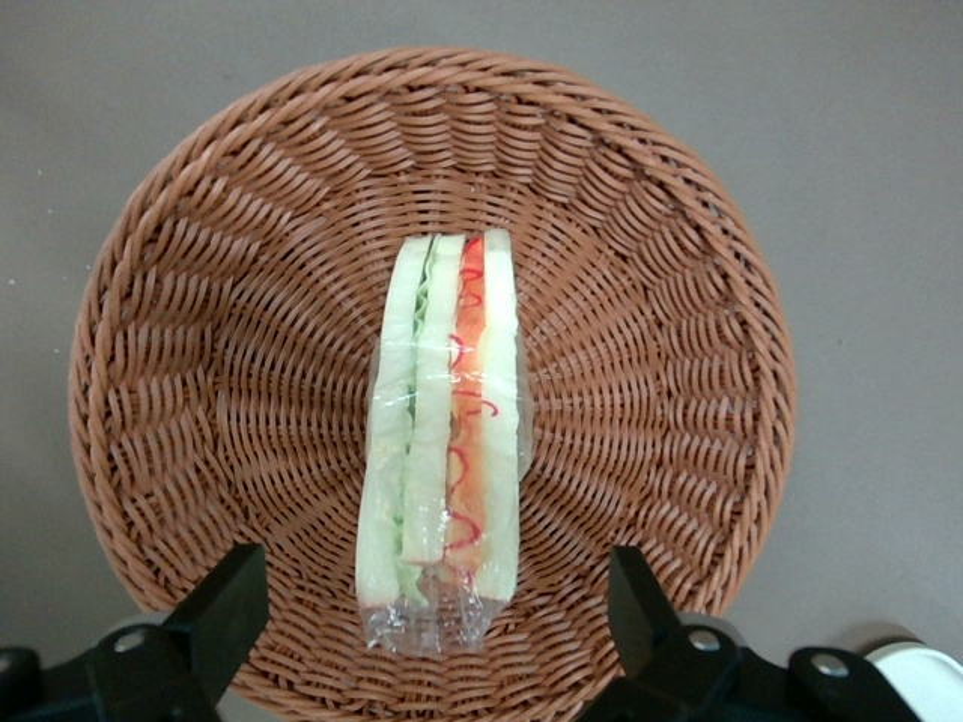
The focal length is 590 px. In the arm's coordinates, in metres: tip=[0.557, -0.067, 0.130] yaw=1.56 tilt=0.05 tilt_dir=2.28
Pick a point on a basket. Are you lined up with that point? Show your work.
Basket: at (211, 330)
Going straight down, the gripper lands at: (442, 545)
Error right in the picture ~ -0.109 m
Error up in the picture ~ 0.056 m
Picture right, in the arm's axes = (cos(yaw), sin(yaw)) = (cos(1.56), sin(1.56)) = (0.011, 1.000)
Picture up, in the arm's axes = (-sin(yaw), cos(yaw)) = (-1.000, 0.011)
Move = error right * picture right + error up * picture up = -0.109 * (0.011, 1.000) + 0.056 * (-1.000, 0.011) = (-0.057, -0.108) m
New position = tip + move = (0.557, -0.067) + (-0.057, -0.108) = (0.500, -0.175) m
Length of the move = sqrt((-0.057)**2 + (-0.108)**2) = 0.122 m
Lined up (within 0.02 m)? 0.122 >= 0.02, so no
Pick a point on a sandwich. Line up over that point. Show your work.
Sandwich: at (446, 427)
Going straight down, the gripper lands at: (442, 545)
Error right in the picture ~ 0.001 m
Error up in the picture ~ 0.028 m
Picture right, in the arm's axes = (cos(yaw), sin(yaw)) = (cos(1.56), sin(1.56)) = (0.011, 1.000)
Picture up, in the arm's axes = (-sin(yaw), cos(yaw)) = (-1.000, 0.011)
Move = error right * picture right + error up * picture up = 0.001 * (0.011, 1.000) + 0.028 * (-1.000, 0.011) = (-0.028, 0.001) m
New position = tip + move = (0.557, -0.067) + (-0.028, 0.001) = (0.529, -0.066) m
Length of the move = sqrt((-0.028)**2 + 0.001**2) = 0.028 m
Already lined up (within 0.02 m)? 0.028 >= 0.02, so no
